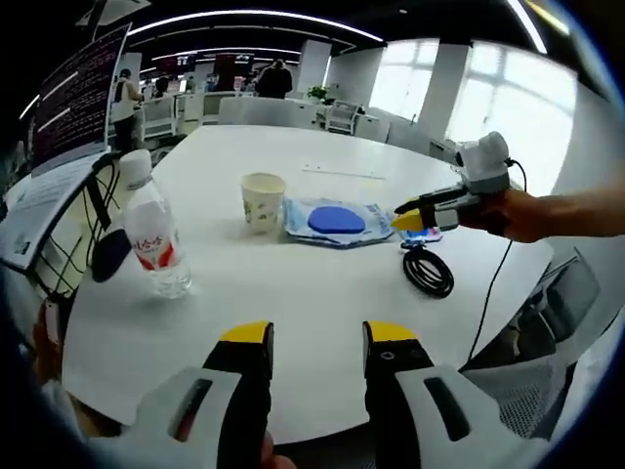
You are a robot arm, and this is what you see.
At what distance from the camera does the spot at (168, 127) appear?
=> 72.6 inches.
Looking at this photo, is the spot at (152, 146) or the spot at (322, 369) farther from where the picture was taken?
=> The spot at (152, 146).
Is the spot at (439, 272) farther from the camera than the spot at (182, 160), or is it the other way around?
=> The spot at (182, 160).
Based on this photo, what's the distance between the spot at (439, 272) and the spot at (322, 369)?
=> 11.2 inches.
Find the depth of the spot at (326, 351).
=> 7.9 inches.
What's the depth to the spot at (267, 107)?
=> 38.7 inches.
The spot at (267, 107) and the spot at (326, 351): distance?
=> 46.4 inches.
